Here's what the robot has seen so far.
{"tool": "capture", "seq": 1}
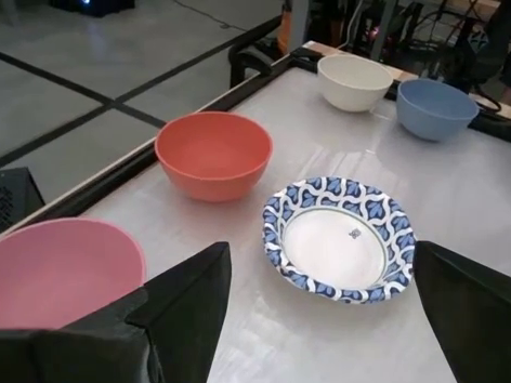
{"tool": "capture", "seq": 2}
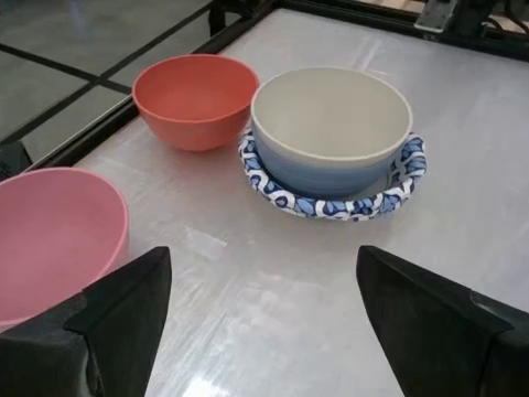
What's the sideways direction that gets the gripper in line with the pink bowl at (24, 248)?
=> left
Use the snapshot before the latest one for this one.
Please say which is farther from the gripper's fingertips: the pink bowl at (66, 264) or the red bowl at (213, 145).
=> the red bowl
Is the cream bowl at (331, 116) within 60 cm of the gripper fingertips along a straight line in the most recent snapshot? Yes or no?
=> yes
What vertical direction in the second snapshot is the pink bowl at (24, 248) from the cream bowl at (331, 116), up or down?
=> down
